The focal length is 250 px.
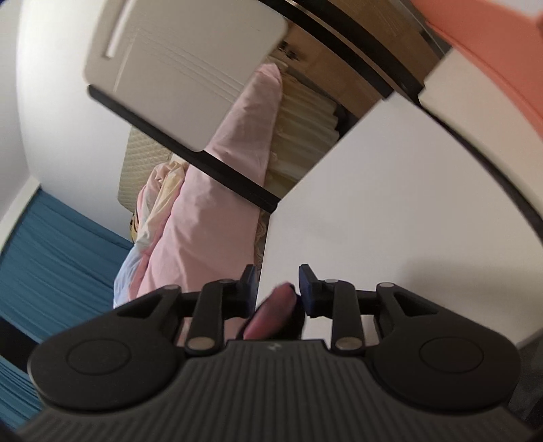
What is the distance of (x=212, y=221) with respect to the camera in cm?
47.7

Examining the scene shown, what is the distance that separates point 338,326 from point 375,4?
2.930 ft

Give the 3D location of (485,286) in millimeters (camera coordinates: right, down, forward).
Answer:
(144, 52, 123)

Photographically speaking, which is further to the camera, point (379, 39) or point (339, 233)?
point (379, 39)

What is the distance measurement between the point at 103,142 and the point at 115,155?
0.548 feet

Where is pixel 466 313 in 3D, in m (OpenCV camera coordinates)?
(0.132, 0.071, 0.127)

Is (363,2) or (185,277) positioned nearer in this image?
(185,277)

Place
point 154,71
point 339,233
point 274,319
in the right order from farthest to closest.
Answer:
point 154,71, point 339,233, point 274,319

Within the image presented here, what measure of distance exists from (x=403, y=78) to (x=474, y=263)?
263mm

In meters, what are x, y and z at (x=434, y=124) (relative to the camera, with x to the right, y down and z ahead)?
(0.179, -0.097, 0.233)

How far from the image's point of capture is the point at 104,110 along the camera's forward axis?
142.7 cm

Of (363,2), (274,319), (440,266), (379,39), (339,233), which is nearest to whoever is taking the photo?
(274,319)

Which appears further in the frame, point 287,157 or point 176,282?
point 287,157

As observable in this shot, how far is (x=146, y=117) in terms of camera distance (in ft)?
1.411

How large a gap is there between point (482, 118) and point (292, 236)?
0.318m

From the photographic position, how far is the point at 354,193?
0.313m

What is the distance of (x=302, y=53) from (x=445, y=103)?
63.3 centimetres

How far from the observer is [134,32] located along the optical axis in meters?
0.313

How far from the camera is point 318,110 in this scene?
0.955 meters

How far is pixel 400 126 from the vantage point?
0.942 ft

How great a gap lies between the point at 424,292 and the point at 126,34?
57.0 centimetres

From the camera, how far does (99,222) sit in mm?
2688

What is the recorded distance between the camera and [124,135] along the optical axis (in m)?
1.583
